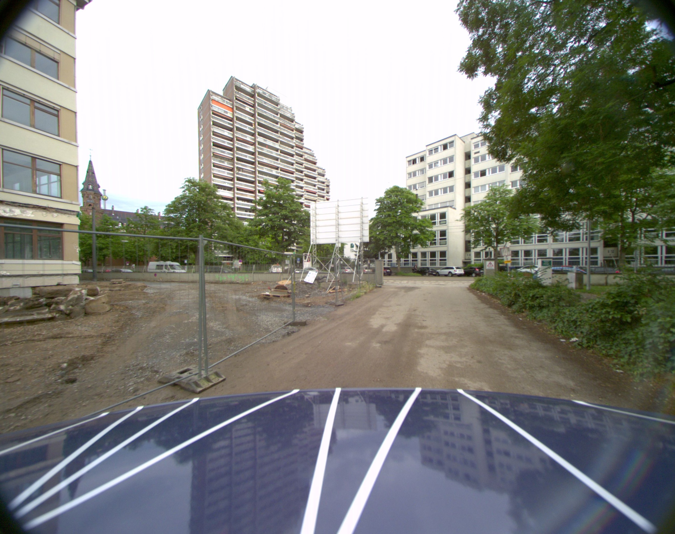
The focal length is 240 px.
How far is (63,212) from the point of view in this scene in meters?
16.4

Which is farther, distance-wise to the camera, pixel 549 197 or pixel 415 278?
pixel 415 278

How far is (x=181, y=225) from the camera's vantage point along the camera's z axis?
92.9 ft

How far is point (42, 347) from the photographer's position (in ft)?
16.7

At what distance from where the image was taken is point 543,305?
243 inches

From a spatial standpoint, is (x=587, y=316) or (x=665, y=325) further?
(x=587, y=316)

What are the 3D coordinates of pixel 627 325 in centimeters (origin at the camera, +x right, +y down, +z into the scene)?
(424, 82, 349)

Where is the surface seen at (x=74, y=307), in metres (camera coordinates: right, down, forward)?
(-8.05, 1.14, 7.22)

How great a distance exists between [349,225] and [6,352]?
663 inches

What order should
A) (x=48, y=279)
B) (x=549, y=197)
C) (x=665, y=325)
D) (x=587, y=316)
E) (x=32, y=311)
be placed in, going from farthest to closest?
(x=48, y=279) > (x=32, y=311) > (x=549, y=197) > (x=587, y=316) > (x=665, y=325)

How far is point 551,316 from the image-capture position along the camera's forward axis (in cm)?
548

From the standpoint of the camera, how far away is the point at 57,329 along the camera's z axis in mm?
6384

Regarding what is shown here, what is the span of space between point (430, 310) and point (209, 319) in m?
7.86

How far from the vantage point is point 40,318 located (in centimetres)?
684

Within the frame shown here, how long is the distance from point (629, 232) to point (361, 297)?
36.6m

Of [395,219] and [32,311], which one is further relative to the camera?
[395,219]

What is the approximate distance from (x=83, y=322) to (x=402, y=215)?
3295 centimetres

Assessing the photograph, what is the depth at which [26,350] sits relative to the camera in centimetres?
492

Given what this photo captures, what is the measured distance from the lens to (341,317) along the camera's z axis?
26.5 ft

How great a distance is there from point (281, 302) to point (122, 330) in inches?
209

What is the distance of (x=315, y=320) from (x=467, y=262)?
47.0 m

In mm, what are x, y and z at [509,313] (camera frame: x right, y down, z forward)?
(5649, 1444, 7845)

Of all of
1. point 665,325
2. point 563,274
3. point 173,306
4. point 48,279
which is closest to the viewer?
point 665,325
